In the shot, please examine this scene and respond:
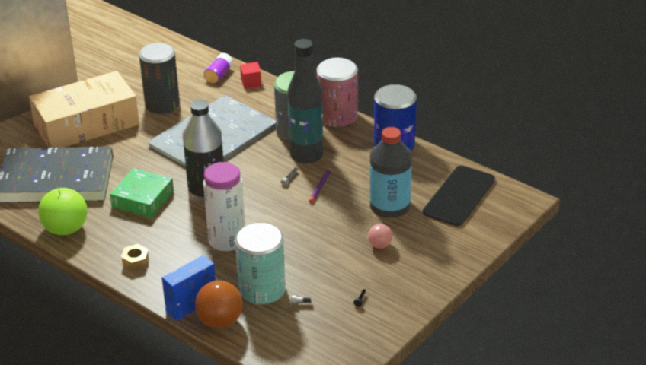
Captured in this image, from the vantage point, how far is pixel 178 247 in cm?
221.5

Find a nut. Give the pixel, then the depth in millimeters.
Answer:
[138, 255], 2194 millimeters

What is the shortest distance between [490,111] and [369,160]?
5.332 ft

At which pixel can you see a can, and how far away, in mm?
(339, 91), 2424 mm

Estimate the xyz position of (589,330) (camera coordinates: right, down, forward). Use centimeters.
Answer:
(63.7, 35.5, 322.4)

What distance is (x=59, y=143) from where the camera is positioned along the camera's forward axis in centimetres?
243.3

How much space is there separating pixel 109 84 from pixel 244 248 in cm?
59.5

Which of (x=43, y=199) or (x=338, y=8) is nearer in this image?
(x=43, y=199)

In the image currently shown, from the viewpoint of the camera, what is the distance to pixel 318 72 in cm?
243.0

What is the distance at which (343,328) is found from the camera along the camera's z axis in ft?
6.75

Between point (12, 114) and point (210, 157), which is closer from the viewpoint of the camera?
point (210, 157)

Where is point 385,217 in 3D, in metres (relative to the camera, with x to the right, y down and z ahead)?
(0.106, 0.058, 2.267)

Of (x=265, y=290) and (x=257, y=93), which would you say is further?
(x=257, y=93)

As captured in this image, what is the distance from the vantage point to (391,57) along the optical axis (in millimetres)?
4201

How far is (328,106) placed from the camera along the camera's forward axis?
244.8 centimetres

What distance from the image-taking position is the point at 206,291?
6.655 feet

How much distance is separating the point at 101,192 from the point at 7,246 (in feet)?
4.22

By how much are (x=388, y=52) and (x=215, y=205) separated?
2160mm

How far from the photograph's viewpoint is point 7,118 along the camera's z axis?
251.5 cm
